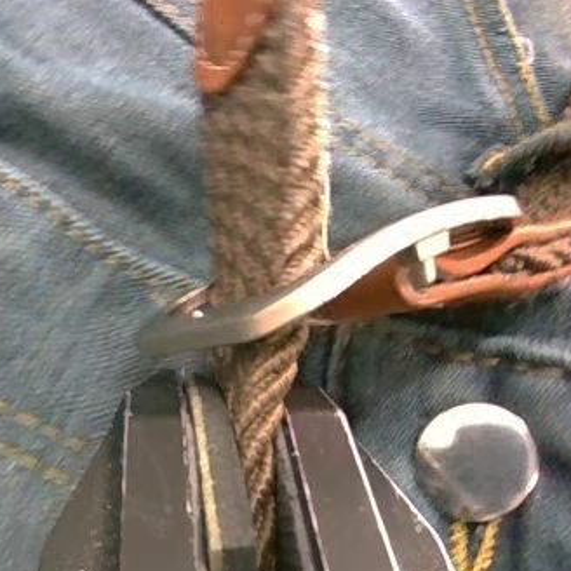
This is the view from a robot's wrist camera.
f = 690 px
> What is the Euclidean distance between the silver-grey rectangular metal buckle and the round silver metal button? Give it in mm. Answer in a sentence.
Between the silver-grey rectangular metal buckle and the round silver metal button, the distance is 40 mm.
> Depth of the brown woven braided belt from the viewer? Give it in mm. Answer in a sentence.
The estimated depth of the brown woven braided belt from the camera is 71 mm.
> Between the round silver metal button and the silver-grey rectangular metal buckle, which is further from where the shot was taken? Answer in a sentence.
Between the silver-grey rectangular metal buckle and the round silver metal button, the more distant from the lens is the round silver metal button.
